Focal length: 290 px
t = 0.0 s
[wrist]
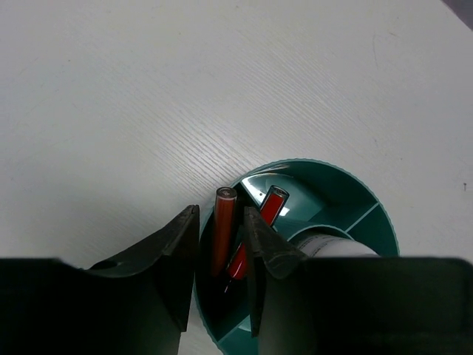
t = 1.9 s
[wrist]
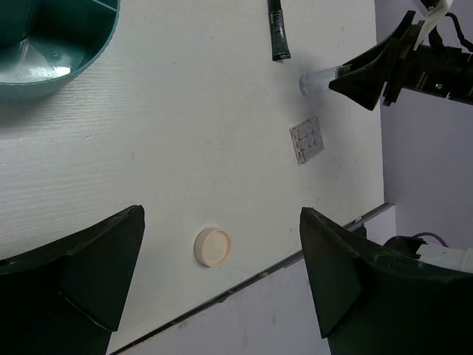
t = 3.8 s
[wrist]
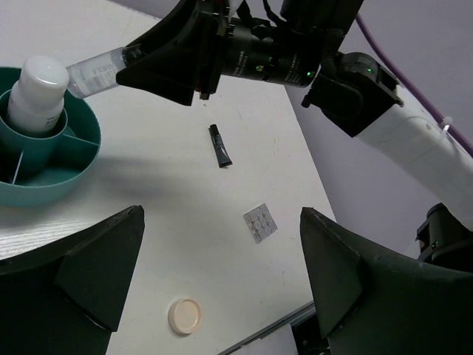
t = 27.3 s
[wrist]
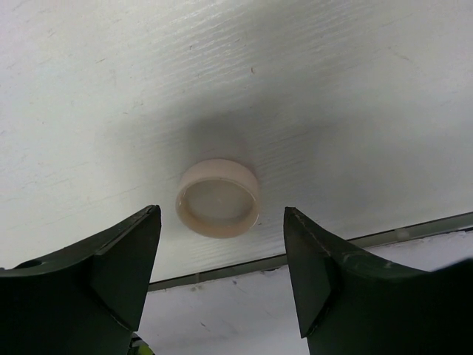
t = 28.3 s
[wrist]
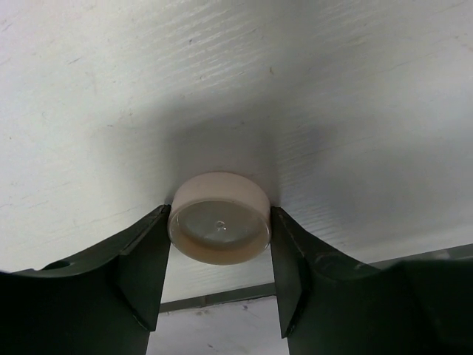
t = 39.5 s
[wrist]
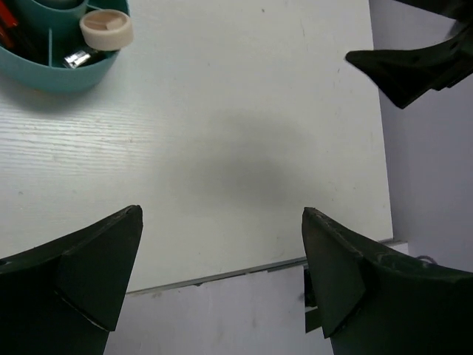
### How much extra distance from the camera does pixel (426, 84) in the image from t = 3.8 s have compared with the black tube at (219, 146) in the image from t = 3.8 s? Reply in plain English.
About 10.3 centimeters.

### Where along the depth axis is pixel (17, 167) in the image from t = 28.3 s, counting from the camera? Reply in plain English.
Somewhere near 13.9 centimeters.

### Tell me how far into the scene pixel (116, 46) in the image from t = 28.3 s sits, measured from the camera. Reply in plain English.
It's about 10.2 centimeters away.

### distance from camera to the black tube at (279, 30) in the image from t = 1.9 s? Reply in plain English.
About 43.8 centimeters from the camera.

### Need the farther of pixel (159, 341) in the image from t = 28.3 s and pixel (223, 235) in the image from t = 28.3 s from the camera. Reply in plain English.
My answer is pixel (159, 341) in the image from t = 28.3 s.

